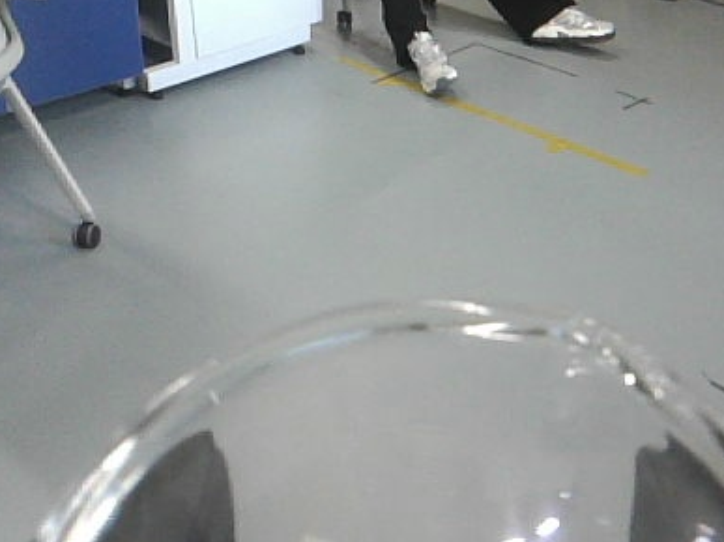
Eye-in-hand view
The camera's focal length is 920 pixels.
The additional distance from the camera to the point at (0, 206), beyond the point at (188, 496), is 207.1 centimeters.
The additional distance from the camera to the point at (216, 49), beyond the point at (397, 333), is 264.7 centimeters.
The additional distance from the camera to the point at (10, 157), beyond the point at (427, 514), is 227.2 centimeters.
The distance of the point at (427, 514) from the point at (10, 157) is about 245.3 centimeters.
